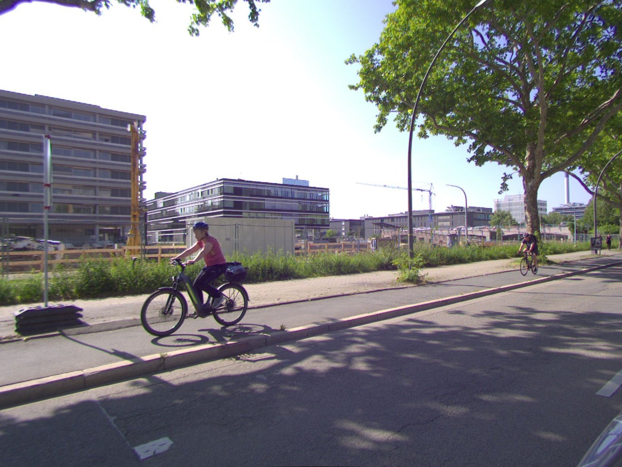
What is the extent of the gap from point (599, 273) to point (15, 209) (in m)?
87.1

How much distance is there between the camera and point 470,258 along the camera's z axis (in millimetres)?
22651

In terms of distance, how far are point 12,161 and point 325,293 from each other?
8399 cm

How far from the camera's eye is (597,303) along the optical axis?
8.82 meters

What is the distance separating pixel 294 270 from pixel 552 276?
9.86 meters

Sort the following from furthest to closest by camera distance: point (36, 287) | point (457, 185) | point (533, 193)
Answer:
1. point (457, 185)
2. point (533, 193)
3. point (36, 287)

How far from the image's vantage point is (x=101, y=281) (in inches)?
395

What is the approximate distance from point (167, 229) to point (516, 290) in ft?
36.9

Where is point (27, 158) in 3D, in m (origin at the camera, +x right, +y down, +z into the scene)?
(-52.32, -13.33, 71.97)

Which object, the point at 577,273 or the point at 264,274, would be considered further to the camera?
the point at 577,273

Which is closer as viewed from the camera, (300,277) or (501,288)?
(501,288)

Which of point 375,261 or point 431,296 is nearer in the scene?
point 431,296

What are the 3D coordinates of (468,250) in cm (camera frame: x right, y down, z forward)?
(948, 98, 2312)

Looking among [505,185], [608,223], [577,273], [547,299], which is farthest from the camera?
[608,223]

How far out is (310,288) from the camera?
1109cm

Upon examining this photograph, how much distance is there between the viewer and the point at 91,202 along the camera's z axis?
7830cm

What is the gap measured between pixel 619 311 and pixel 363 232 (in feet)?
40.5

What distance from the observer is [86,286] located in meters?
9.63

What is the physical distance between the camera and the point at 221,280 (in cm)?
648

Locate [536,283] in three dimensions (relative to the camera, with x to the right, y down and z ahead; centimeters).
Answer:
(781, 168, 1328)

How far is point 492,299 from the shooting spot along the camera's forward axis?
9999mm

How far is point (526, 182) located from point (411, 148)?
39.3 feet

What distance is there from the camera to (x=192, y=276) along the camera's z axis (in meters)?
6.30
